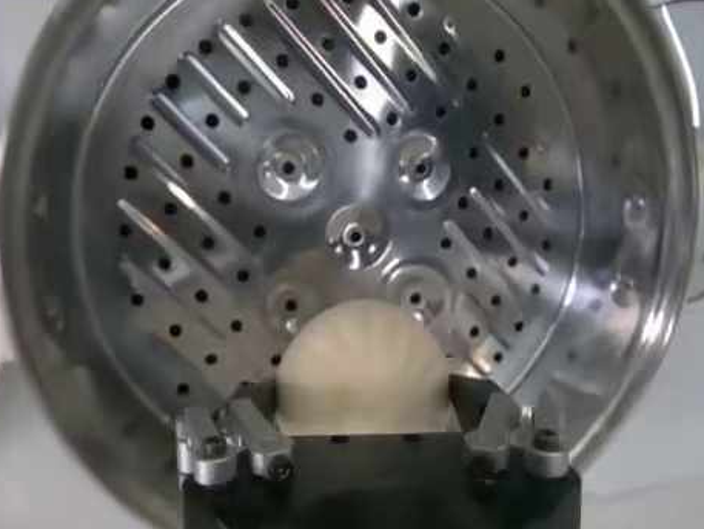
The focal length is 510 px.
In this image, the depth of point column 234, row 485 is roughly 13.9 cm.
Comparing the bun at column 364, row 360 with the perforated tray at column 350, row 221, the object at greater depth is the perforated tray.
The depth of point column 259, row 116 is 25.1 cm.
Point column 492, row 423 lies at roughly 17.0 cm from the camera.
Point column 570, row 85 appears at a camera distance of 27.5 cm.
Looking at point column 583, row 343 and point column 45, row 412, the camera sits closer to point column 45, row 412.
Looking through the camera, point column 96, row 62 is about 20.1 cm away.
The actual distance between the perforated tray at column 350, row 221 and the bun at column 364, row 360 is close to 7.8 cm.
